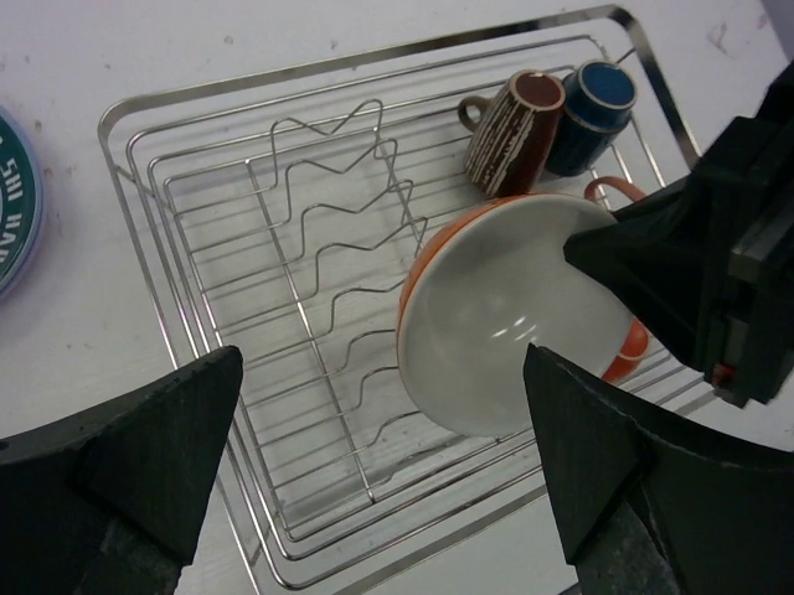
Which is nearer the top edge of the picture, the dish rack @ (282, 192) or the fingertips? the dish rack @ (282, 192)
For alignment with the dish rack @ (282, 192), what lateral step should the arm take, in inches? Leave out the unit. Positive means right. -3.6
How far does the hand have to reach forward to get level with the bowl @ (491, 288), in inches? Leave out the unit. 3.3
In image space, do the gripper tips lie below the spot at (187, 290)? yes
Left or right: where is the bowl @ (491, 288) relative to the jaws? right
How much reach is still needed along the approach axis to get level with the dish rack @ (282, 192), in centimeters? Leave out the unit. 25.2
